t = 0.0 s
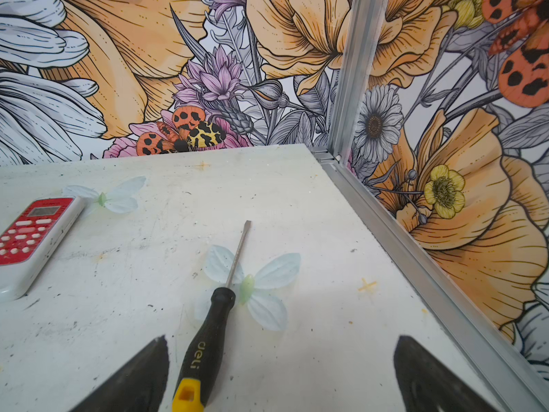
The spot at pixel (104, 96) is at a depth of three hundred sixty-two millimetres.
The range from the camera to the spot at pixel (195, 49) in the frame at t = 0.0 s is three hundred sixty millimetres.
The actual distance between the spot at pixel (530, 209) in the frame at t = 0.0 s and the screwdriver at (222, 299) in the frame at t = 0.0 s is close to three hundred three millimetres.
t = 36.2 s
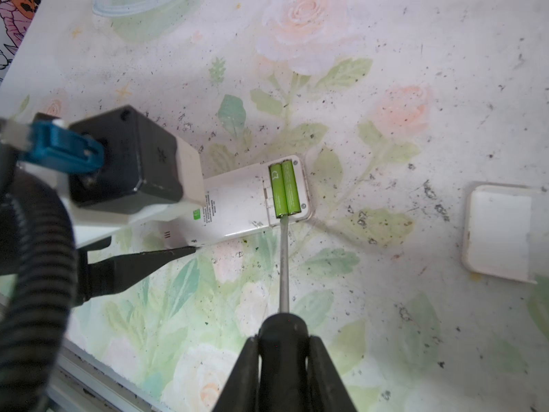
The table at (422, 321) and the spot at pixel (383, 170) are one hundred seven millimetres apart.
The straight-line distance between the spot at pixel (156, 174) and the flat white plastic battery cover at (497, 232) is two hundred five millimetres.
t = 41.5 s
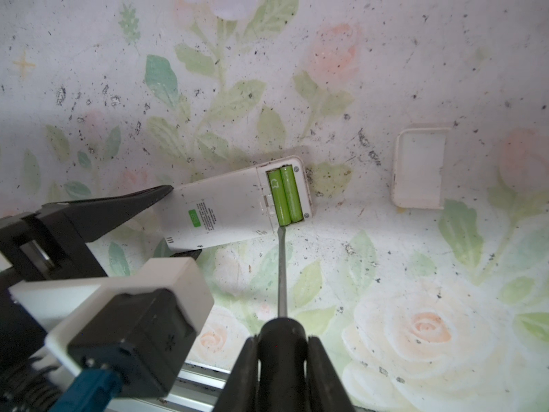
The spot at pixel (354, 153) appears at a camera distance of one hundred ninety-one millimetres.
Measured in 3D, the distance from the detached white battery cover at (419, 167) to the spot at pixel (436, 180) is sixteen millimetres.
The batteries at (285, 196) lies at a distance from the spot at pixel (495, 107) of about one hundred sixty-five millimetres.
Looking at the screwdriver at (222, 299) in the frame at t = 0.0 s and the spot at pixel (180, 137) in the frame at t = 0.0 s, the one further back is the spot at pixel (180, 137) in the frame at t = 0.0 s.
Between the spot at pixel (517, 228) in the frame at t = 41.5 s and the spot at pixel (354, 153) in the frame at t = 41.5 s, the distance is one hundred thirty millimetres.
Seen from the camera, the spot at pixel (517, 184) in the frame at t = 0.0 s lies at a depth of two hundred twenty-two millimetres.
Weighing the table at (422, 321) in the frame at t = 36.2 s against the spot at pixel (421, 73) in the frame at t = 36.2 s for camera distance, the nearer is the table at (422, 321) in the frame at t = 36.2 s.
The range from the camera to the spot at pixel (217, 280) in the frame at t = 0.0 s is two hundred thirty-two millimetres.
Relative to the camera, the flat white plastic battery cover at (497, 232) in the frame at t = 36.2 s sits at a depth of one hundred forty-nine millimetres.
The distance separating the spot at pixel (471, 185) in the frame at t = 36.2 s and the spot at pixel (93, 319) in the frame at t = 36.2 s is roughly three hundred sixty-two millimetres.
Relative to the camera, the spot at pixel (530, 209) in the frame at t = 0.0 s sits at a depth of two hundred fifteen millimetres.
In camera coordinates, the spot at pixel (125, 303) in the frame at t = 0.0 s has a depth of two hundred twelve millimetres.
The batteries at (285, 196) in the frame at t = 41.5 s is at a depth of one hundred eighty-seven millimetres.
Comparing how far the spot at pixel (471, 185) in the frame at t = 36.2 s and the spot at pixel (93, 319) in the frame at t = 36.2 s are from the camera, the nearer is the spot at pixel (471, 185) in the frame at t = 36.2 s.
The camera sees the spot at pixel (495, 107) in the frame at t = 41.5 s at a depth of one hundred sixty-seven millimetres.
